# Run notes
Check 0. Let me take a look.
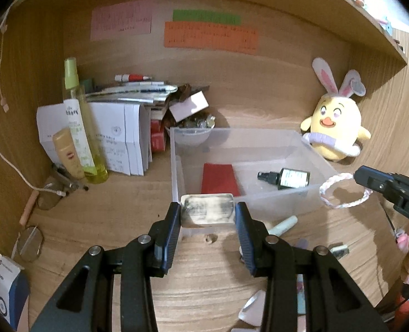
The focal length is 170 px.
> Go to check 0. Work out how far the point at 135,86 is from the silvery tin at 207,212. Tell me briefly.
About 26.1 cm apart.
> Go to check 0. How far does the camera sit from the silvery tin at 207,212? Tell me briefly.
It's 11.9 cm away.
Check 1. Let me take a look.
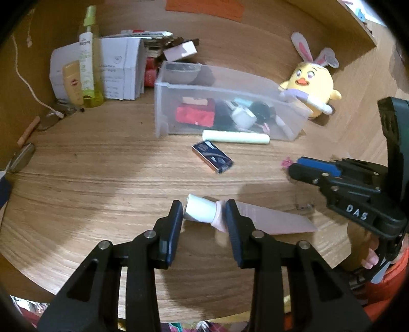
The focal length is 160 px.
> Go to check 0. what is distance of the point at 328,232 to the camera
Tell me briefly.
Roughly 21.5 cm.
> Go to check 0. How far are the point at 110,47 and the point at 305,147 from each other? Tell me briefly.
Approximately 47.1 cm.
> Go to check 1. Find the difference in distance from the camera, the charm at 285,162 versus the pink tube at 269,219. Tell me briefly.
5.4 cm more distance.
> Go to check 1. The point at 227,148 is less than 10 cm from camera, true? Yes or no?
No
